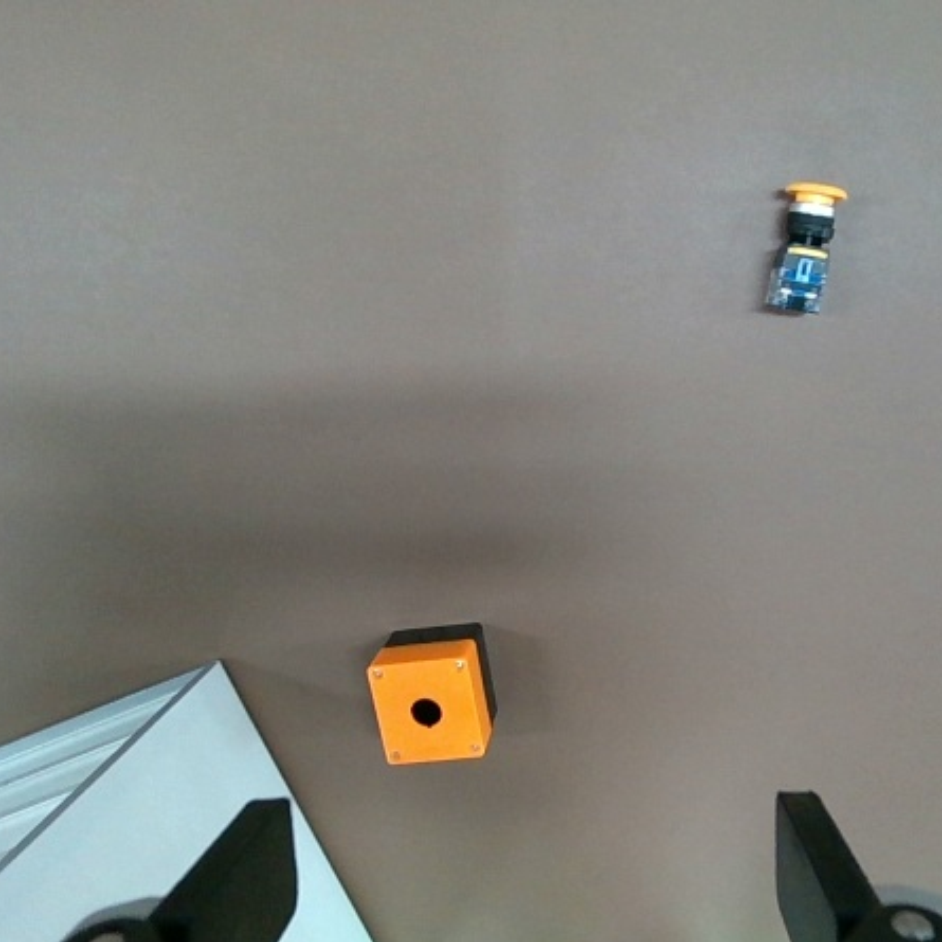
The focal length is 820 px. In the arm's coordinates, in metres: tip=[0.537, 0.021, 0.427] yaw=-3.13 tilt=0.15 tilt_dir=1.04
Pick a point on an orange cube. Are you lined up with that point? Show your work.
Orange cube: at (432, 699)
Spot straight below the gripper: (614, 447)
Error right in the image ≈ -0.126 m
Error up in the image ≈ -0.167 m
Image right, in the arm's axes = (cos(yaw), sin(yaw)) = (cos(-3.13), sin(-3.13)) = (-1.000, -0.012)
Image up, in the arm's axes = (-sin(yaw), cos(yaw)) = (0.012, -1.000)
Move = error right × image right + error up × image up = -0.126 × (-1.000, -0.012) + (-0.167) × (0.012, -1.000) = (0.124, 0.169) m
Target = tip + move = (0.537, 0.021) + (0.124, 0.169) = (0.661, 0.190) m
Distance to move = √(0.124² + 0.169²) = 0.210 m
Lined up (within 0.02 m)? 0.210 ≥ 0.02, so no
